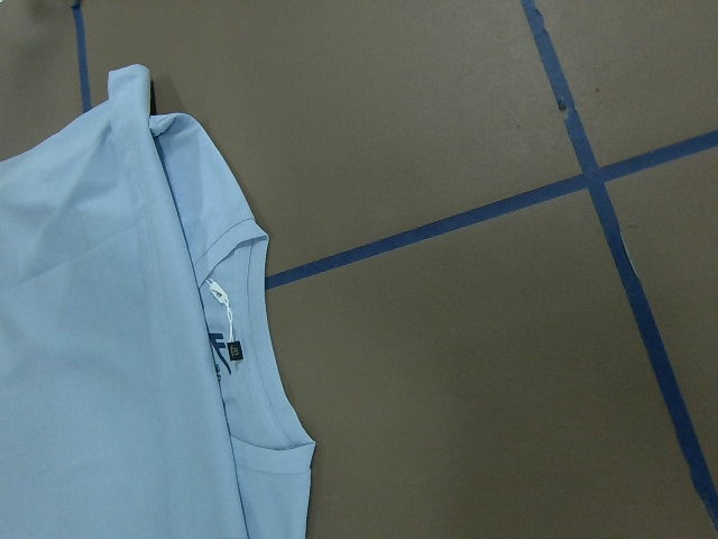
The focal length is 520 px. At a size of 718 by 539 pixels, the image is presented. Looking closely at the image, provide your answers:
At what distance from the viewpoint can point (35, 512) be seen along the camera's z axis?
431 mm

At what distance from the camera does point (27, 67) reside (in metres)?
0.537

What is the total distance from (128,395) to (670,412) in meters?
0.389

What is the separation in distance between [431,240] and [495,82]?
4.83 inches

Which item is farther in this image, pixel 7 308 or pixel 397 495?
pixel 7 308

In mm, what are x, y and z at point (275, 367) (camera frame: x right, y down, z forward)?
(-63, 74, 382)

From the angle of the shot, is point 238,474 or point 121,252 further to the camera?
point 121,252

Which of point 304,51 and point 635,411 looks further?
point 304,51

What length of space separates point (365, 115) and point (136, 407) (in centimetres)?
29.5

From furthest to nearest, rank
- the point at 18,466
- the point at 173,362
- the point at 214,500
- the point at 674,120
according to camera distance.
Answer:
the point at 18,466 → the point at 173,362 → the point at 214,500 → the point at 674,120

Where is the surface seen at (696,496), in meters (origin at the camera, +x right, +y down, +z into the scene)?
(0.188, 0.128, 0.289)

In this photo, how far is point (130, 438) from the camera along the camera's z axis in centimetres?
41.4

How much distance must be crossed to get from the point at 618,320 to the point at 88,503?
16.55 inches

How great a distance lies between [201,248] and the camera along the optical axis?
1.394 ft

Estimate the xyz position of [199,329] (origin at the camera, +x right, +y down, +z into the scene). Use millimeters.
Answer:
(-128, 49, 411)

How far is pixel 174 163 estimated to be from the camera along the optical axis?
1.476 ft

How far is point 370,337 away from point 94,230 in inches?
10.94

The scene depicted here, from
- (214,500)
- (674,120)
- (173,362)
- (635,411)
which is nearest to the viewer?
(635,411)

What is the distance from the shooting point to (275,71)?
433mm

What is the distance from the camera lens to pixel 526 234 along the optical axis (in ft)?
1.131

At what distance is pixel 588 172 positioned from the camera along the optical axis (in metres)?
0.339

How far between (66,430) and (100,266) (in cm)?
14.1

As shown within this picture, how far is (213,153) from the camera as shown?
1.436 ft
